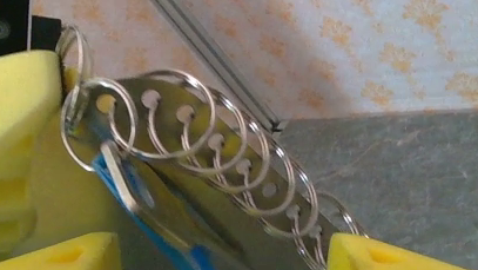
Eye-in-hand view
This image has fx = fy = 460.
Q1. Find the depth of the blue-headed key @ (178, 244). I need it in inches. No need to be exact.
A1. 4 inches

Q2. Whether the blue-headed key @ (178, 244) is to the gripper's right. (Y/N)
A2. N

